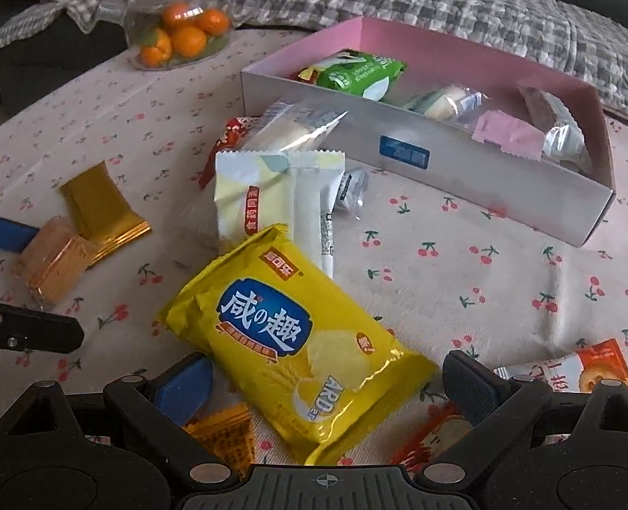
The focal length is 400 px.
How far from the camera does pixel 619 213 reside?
0.224m

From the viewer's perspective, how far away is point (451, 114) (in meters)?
0.264

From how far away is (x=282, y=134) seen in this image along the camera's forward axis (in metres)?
0.210

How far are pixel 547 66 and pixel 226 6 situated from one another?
357mm

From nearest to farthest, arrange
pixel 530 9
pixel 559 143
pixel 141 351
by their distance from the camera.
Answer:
1. pixel 141 351
2. pixel 559 143
3. pixel 530 9

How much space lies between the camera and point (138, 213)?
229mm

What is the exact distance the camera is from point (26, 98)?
2.900ft

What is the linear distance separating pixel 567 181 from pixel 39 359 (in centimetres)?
28.6

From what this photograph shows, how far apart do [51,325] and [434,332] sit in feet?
0.551

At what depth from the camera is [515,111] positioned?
311mm

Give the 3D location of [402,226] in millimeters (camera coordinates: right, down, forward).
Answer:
(48, -15, 211)

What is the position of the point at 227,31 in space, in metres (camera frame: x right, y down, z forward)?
(-0.104, -0.264, 0.413)

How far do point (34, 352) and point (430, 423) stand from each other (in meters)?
0.186

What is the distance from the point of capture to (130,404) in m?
0.076

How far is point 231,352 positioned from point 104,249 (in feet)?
0.387

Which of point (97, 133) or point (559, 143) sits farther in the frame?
point (97, 133)

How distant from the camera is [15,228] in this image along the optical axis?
0.604 ft

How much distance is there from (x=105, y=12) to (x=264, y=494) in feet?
1.644

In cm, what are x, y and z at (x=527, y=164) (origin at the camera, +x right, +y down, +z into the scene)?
(11.5, -5.0, 19.0)

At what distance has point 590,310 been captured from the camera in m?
0.171

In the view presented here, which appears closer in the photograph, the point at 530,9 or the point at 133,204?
the point at 133,204

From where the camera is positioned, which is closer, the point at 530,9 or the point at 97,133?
the point at 97,133

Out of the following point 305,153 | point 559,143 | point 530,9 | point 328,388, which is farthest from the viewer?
point 530,9
